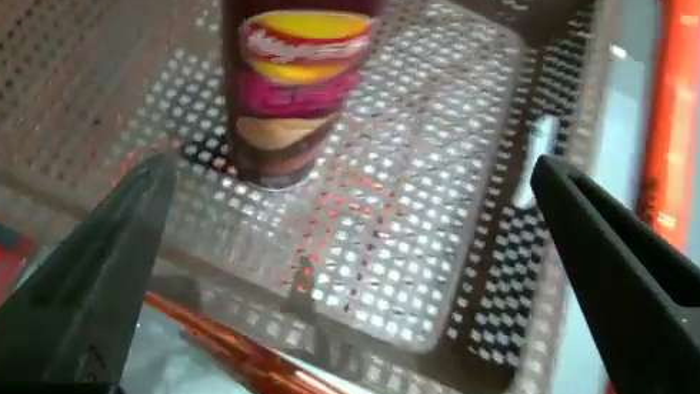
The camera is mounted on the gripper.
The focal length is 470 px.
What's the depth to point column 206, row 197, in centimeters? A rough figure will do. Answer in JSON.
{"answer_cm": 31}

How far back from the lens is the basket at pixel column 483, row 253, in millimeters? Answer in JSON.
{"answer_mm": 323}

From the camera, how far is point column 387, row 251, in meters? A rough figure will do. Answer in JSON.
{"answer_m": 0.33}

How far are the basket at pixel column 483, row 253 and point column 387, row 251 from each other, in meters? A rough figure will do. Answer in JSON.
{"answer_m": 0.06}

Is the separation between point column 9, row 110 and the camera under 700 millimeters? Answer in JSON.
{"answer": true}

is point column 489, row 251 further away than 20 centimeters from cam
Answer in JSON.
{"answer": true}

